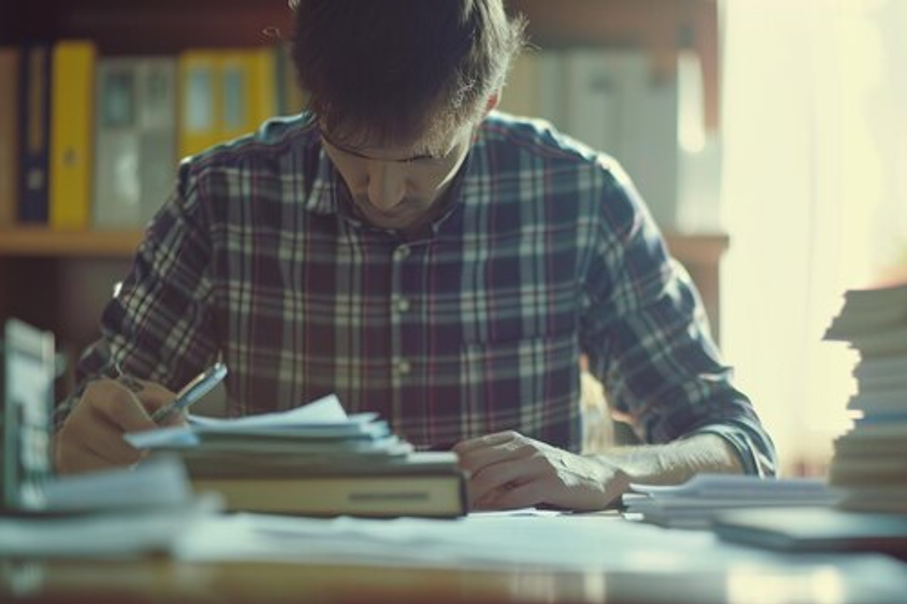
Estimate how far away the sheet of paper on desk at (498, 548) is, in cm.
80.3
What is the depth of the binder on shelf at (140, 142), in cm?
244.5
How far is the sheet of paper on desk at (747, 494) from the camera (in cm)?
111.9
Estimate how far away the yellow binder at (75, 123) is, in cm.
243.6
